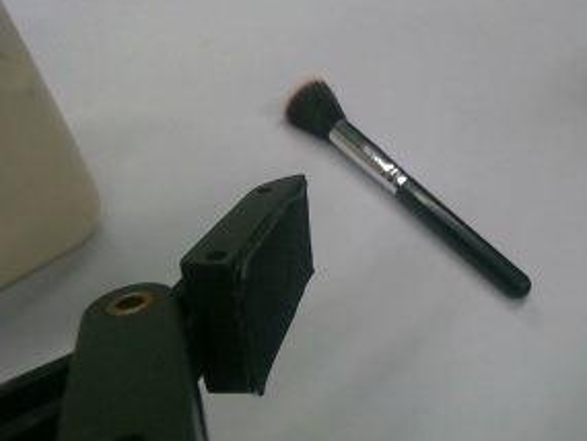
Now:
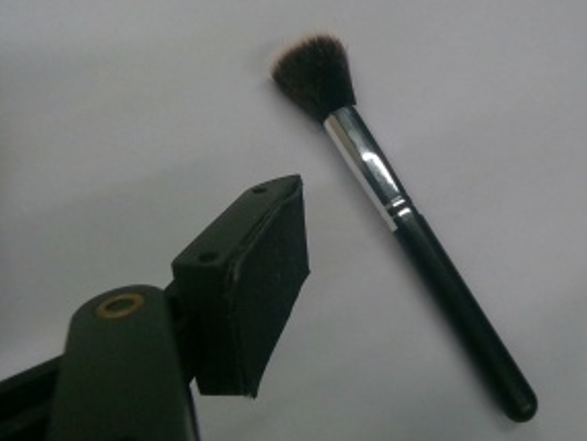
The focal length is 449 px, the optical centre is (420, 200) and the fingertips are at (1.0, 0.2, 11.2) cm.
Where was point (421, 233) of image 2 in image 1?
[419, 192]
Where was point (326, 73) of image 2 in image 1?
[322, 100]
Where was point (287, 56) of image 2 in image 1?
[296, 95]
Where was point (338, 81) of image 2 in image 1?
[334, 104]
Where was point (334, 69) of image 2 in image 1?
[329, 97]
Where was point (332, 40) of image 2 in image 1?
[324, 79]
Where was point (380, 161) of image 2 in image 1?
[373, 149]
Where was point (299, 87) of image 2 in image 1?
[306, 113]
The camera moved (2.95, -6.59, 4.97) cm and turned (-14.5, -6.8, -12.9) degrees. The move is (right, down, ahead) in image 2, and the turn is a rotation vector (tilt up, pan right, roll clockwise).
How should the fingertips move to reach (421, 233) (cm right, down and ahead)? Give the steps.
Same point in image 1: (419, 192)
Lens distortion: small
With the camera's turn undone = (419, 192) rotated by (14.5, 6.8, 12.9) degrees = (488, 82)
Shift in y = 82 - 233 = -151 px
Pixels from centre = 82 - 200 = -118 px
Depth = (focal length * move down - pixels from centre * move ahead) / shift = (449 * (-6.59) - (-118) * 4.97) / (-151) = (-2958.91 - (-586.46)) / (-151) = -2372.45 / (-151) = 15.7 cm
Right of the camera = (x - centre x) * depth / focal length = (421 - 420) * 15.7 / 449 = 0.0 cm
Down from the camera = (y - centre y) * depth / focal length = (233 - 200) * 15.7 / 449 = 1.2 cm
Offset = (right, down, depth) - fingertips = (0.0, 1.2, 15.7) - (1.0, 0.2, 11.2) = (-1.0, 1.0, 4.5) cm
Between the fingers? no
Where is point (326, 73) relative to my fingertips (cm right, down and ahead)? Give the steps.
Same point in image 1: (322, 100)
Lens distortion: small
With the camera's turn undone = (322, 100) rotated by (14.5, 6.8, 12.9) degrees = (410, -41)
Shift in y = -41 - 73 = -114 px
Pixels from centre = -41 - 200 = -241 px
Depth = (focal length * move down - pixels from centre * move ahead) / shift = (449 * (-6.59) - (-241) * 4.97) / (-114) = (-2958.91 - (-1197.77)) / (-114) = -1761.14 / (-114) = 15.4 cm
Right of the camera = (x - centre x) * depth / focal length = (326 - 420) * 15.4 / 449 = -3.2 cm
Down from the camera = (y - centre y) * depth / focal length = (73 - 200) * 15.4 / 449 = -4.4 cm
Offset = (right, down, depth) - fingertips = (-3.2, -4.4, 15.4) - (1.0, 0.2, 11.2) = (-4.2, -4.6, 4.2) cm
Between the fingers? no
